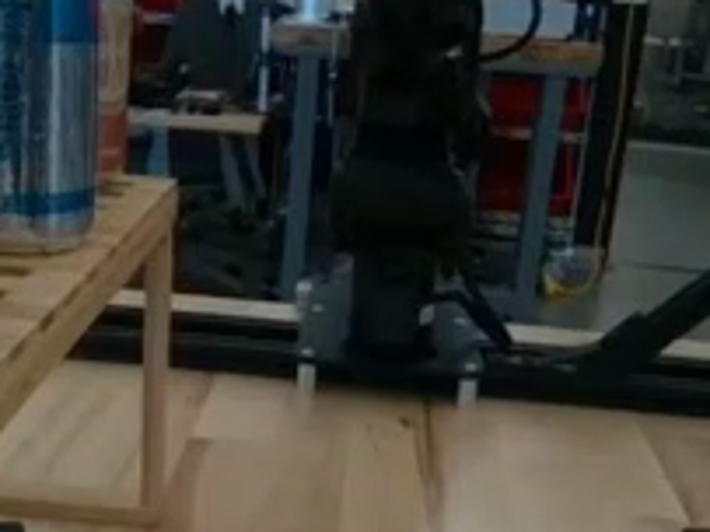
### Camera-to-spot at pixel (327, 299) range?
0.809 m

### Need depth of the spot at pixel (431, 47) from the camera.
0.675 m

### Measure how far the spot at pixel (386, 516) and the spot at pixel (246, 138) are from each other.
2.671 m

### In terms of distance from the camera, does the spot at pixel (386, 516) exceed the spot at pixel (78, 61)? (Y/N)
Y

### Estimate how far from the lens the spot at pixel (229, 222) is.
3.876 m

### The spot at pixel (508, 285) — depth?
3.862 m

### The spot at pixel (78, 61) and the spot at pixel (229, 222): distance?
3.535 m

